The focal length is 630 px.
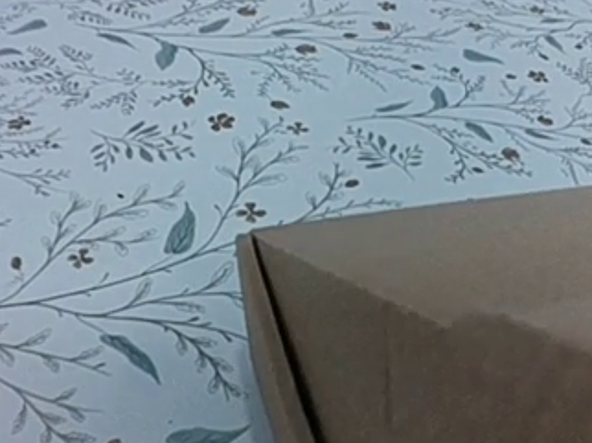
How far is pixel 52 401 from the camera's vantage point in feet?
0.766

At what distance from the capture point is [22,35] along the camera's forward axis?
445 millimetres

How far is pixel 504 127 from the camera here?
14.94 inches

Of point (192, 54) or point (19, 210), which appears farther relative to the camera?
point (192, 54)

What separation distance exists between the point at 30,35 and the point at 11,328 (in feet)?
0.901

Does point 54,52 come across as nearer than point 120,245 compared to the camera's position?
No

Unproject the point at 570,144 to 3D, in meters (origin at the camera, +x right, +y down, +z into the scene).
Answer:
(0.176, -0.051, 0.374)

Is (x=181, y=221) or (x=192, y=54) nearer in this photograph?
(x=181, y=221)

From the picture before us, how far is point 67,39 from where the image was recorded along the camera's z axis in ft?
1.440

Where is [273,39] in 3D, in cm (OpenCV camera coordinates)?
(-1.9, -13.2, 44.5)

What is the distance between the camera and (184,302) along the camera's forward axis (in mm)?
273

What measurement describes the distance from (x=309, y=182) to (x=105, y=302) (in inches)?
4.91

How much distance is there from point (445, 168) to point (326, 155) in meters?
0.068

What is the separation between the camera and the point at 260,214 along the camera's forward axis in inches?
12.40

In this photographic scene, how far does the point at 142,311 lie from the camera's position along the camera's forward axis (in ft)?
0.881

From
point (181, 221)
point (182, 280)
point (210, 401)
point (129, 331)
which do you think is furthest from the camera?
point (181, 221)

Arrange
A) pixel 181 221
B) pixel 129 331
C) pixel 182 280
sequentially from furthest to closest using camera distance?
pixel 181 221 > pixel 182 280 > pixel 129 331

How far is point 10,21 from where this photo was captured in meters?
0.463

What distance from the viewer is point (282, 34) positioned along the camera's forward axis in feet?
1.480

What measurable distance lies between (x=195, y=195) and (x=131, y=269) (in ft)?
0.186

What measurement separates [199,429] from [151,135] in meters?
0.187

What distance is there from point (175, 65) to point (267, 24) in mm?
86

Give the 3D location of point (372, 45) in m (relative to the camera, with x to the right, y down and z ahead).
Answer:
(0.054, -0.130, 0.448)
